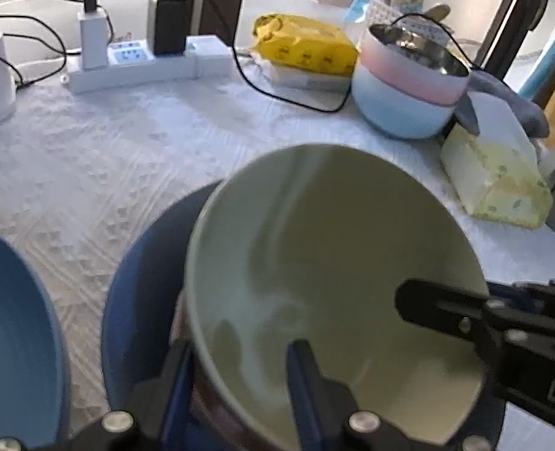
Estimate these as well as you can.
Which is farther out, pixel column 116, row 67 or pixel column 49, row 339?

I think pixel column 116, row 67.

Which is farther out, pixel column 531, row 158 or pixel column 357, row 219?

I think pixel column 531, row 158.

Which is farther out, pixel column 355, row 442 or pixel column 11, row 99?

I think pixel column 11, row 99.

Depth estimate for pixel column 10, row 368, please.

Looks like 14.6 centimetres.

